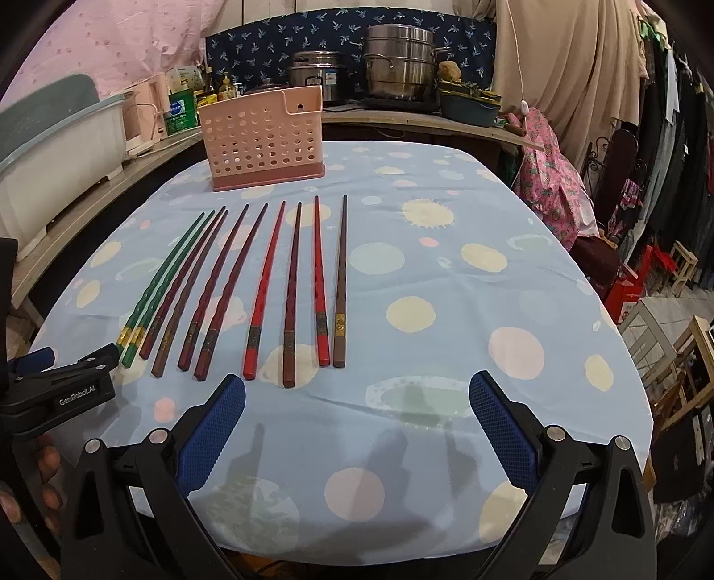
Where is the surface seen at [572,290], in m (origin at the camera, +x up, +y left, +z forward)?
(0.010, -0.213, 0.215)

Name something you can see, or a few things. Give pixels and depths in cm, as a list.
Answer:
- holder [263,139]: 33.1 cm

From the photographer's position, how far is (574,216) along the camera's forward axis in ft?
2.521

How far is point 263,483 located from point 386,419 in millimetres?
76

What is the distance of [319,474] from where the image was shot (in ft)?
0.395

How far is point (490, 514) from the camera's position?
3.90 inches

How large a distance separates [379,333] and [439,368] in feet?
0.154

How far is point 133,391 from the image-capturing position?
14.3cm

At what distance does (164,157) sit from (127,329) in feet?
1.556

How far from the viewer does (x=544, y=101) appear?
2.743 feet

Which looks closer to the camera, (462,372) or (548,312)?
(462,372)

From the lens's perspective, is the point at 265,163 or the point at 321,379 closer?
the point at 321,379

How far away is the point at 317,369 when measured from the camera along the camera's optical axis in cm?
16.7

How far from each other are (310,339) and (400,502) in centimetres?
11.7

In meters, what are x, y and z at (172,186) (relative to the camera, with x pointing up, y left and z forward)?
(0.225, 0.369, 0.423)

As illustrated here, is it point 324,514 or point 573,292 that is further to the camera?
point 573,292

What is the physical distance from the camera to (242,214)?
0.305 metres

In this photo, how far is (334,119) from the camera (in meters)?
0.694
